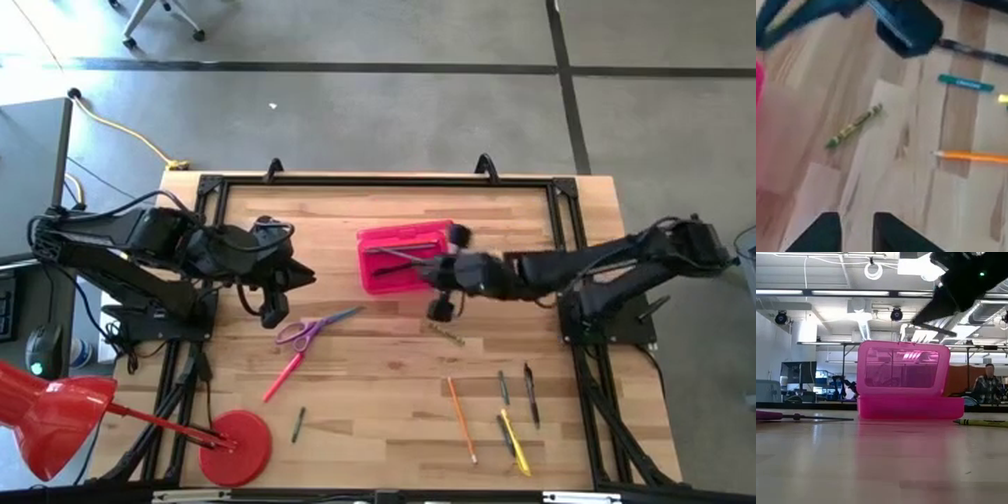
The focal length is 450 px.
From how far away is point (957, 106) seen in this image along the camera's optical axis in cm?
58.6

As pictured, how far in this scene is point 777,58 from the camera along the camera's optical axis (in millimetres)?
552

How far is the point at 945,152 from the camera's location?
21.23 inches

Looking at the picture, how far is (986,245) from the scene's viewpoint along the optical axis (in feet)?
1.60

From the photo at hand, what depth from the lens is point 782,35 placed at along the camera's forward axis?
0.33 metres

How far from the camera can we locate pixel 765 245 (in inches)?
16.54

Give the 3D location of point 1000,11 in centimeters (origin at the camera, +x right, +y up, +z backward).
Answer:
(17.4, 17.0, -71.4)

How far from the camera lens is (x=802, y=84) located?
541 mm

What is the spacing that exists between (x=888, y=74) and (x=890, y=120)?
7.1 centimetres

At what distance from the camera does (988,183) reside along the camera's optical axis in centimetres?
53.3

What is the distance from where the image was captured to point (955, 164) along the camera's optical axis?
0.54 m

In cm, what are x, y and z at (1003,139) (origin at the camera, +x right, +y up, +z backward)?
(14.7, -1.8, -57.7)

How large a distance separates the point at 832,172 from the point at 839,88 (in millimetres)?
118

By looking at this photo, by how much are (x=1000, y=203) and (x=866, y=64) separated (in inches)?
9.29

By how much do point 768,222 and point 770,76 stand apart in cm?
18.8

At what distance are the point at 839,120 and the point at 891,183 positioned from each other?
0.10 meters

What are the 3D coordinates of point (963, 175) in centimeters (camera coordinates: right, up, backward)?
(9.2, -5.8, -53.0)

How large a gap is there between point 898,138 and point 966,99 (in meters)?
0.12
